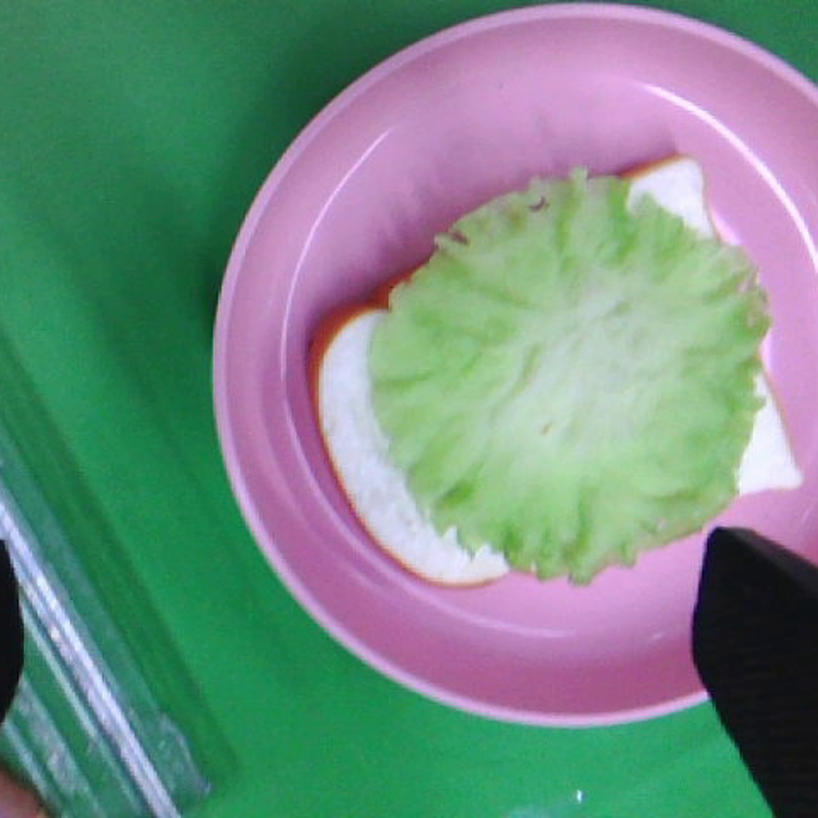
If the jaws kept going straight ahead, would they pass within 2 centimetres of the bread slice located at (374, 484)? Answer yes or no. No.
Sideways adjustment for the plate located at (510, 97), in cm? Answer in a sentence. The TCP must translate sideways to align with the plate located at (510, 97), by 4.6 centimetres to the right.
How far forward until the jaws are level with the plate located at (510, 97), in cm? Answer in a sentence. The plate located at (510, 97) lies ahead of the gripper tips, along the gripper axis, by 15.5 centimetres.
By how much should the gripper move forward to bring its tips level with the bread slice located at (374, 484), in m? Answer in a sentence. The remaining forward travel before the fingers are even with the bread slice located at (374, 484) is 0.114 metres.
